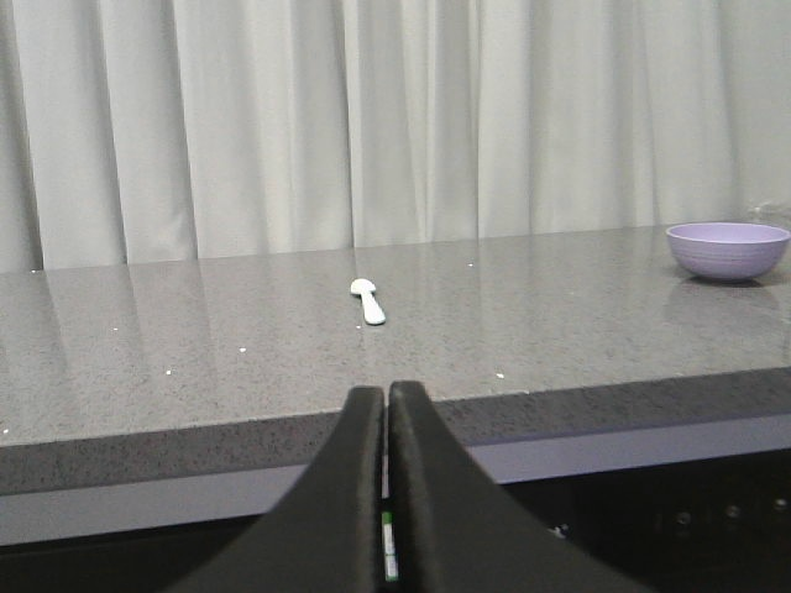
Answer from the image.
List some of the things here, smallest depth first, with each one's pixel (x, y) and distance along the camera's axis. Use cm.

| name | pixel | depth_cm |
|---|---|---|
| purple bowl | [718, 251] | 71.1 |
| white spoon | [363, 288] | 77.7 |
| white curtain | [135, 131] | 101.5 |

